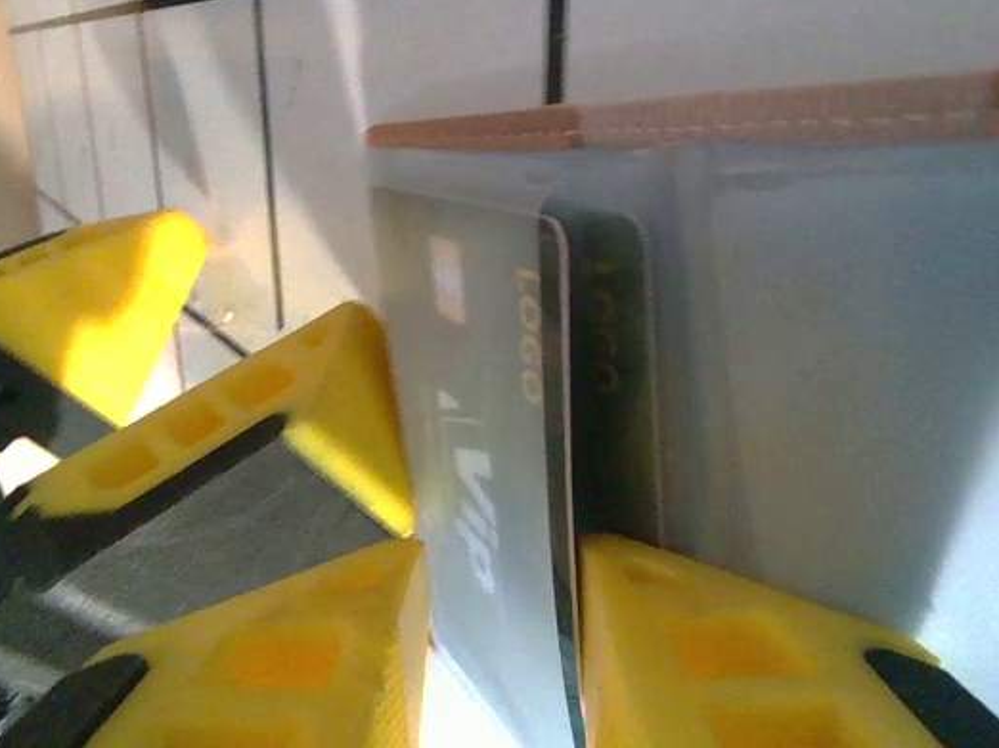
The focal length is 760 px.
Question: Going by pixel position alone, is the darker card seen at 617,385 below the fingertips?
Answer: No.

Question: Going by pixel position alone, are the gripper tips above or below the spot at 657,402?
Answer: In the photo, the gripper tips are below the spot at 657,402.

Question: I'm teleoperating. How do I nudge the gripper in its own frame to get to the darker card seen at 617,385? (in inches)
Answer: It's 0.5 in right, 0.9 in up and 0.2 in forward in the gripper's frame.

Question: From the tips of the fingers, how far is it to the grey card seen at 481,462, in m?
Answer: approx 0.016 m

